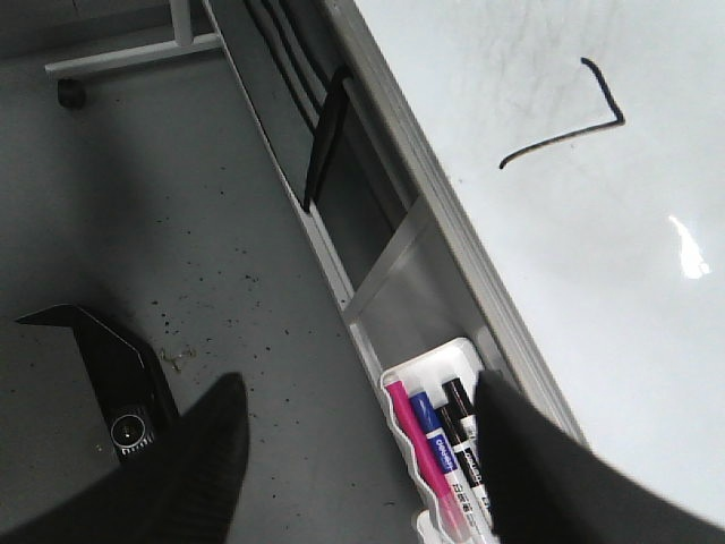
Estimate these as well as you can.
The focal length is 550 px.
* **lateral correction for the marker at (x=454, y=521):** Right
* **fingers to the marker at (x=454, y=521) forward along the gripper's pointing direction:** 22.1 centimetres
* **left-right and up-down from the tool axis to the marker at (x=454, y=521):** 6.8 centimetres to the right / 25.7 centimetres down
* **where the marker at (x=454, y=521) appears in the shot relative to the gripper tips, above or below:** Below
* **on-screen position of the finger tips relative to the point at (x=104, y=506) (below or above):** Above
